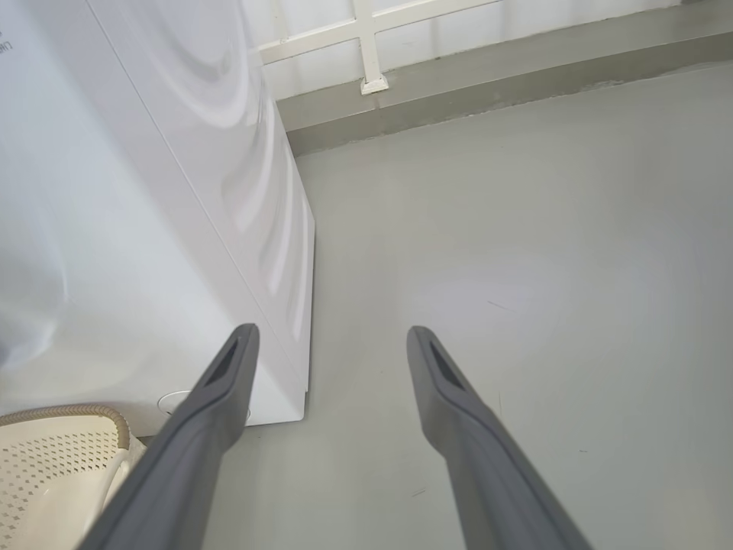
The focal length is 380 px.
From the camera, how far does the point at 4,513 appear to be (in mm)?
412

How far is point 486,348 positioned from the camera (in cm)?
48.9

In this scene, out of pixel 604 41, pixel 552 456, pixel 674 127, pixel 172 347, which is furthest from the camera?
pixel 604 41

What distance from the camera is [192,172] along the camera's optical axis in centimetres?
26.7

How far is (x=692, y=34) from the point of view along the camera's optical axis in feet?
2.791

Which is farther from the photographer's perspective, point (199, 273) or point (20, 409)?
point (20, 409)

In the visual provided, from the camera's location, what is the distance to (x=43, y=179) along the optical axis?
0.644 feet

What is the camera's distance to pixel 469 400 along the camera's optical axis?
0.252ft

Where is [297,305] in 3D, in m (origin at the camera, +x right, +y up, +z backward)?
(-0.093, -0.042, -0.494)

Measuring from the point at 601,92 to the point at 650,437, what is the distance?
0.799 m

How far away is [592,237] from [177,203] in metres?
0.577

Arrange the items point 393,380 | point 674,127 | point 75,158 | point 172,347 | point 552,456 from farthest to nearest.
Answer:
point 674,127
point 393,380
point 552,456
point 172,347
point 75,158

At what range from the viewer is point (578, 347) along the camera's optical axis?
1.534 feet

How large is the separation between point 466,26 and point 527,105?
0.269 meters

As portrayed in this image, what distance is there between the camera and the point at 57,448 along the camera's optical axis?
1.386 ft

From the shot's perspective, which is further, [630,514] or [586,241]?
[586,241]

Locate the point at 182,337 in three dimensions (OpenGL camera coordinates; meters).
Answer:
(-0.163, -0.055, -0.313)

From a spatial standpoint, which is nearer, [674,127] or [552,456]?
[552,456]

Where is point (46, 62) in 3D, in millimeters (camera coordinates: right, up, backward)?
(-154, 104, -156)

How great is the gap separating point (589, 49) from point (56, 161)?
1.077 metres

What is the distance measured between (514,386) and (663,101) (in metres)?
0.740

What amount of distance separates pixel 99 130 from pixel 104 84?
0.027 m

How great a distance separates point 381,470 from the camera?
40.7cm
